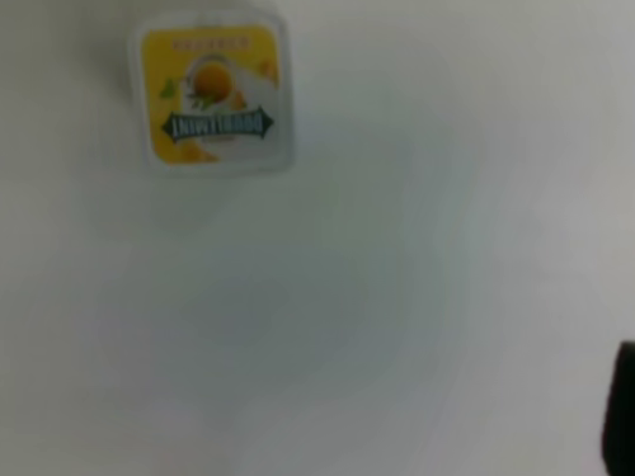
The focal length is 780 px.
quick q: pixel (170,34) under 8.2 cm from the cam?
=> nope
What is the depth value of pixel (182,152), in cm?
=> 20.8 cm
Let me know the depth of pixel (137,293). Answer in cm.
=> 29.5 cm
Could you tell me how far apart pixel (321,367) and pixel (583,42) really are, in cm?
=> 15.8 cm
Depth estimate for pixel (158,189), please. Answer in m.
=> 0.287 m
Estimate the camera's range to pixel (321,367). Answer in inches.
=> 12.1 in
